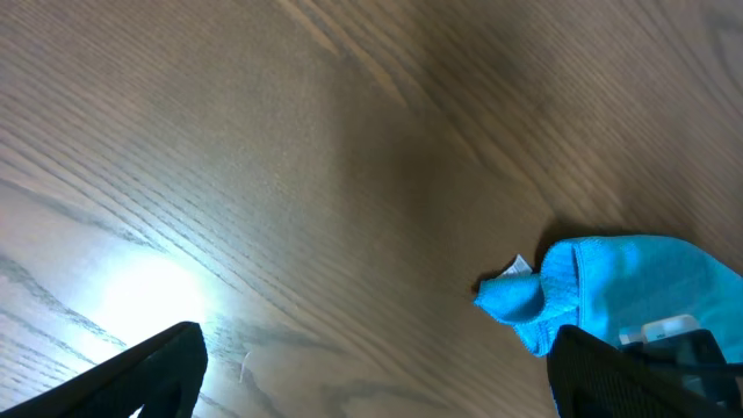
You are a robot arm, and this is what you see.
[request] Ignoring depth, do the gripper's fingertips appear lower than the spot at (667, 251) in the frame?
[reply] yes
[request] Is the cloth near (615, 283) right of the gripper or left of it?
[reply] right
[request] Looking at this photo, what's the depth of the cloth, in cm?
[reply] 33.1 cm
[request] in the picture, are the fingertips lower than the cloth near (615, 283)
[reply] yes
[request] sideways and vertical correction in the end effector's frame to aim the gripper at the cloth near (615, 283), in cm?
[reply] 21.4 cm right, then 13.3 cm down
